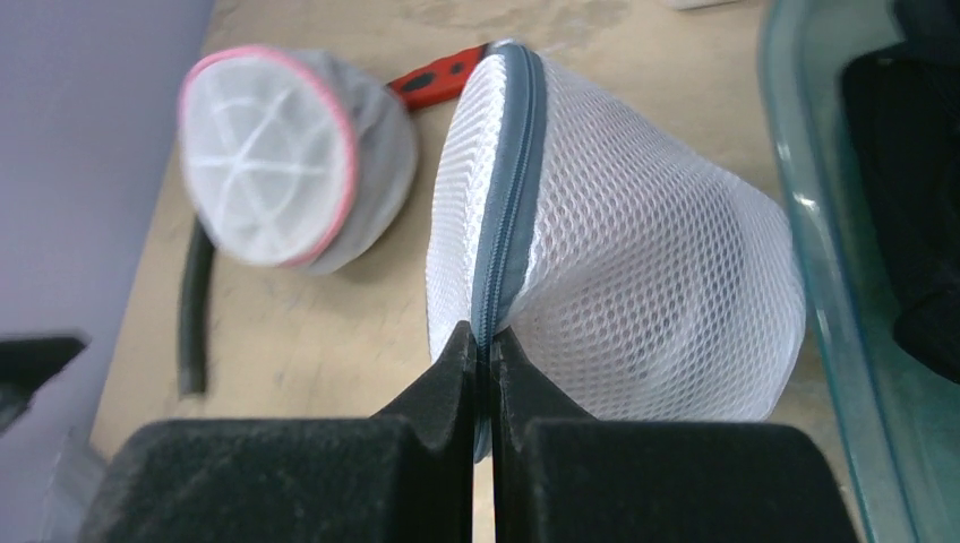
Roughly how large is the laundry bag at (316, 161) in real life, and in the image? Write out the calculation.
Actual span ≈ 17.5 cm
Opposite edges: (183, 151), (414, 169)
Span in pixels = sqrt((414 - 183)^2 + (169 - 151)^2) = 232 px
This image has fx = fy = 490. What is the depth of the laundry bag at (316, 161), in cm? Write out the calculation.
Depth = focal length * actual span / span in pixels = 490 * 17.5 / 232 = 37.0 cm
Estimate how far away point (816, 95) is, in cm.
21.5
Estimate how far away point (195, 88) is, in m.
0.358
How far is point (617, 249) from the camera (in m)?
0.137
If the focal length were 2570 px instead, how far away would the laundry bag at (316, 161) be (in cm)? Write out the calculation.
Depth = focal length * actual span / span in pixels = 2570 * 17.5 / 232 = 193.9 cm
